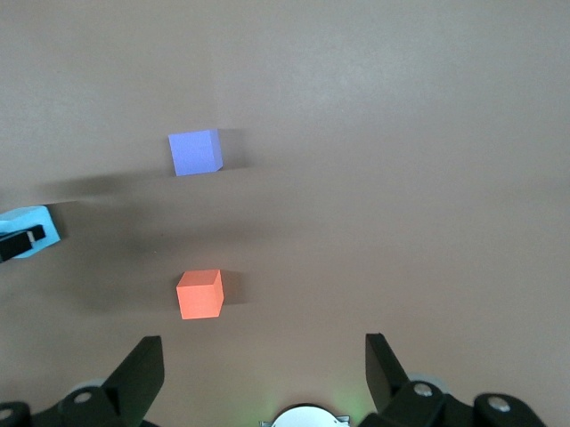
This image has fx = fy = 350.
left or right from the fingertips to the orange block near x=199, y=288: left
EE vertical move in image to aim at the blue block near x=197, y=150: up
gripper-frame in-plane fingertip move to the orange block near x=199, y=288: 12.9 centimeters to the left, then 10.5 centimeters down
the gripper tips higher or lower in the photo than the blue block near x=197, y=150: lower
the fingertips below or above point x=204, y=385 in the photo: above
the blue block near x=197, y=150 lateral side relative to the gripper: left
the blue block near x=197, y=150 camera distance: 49.4 centimeters
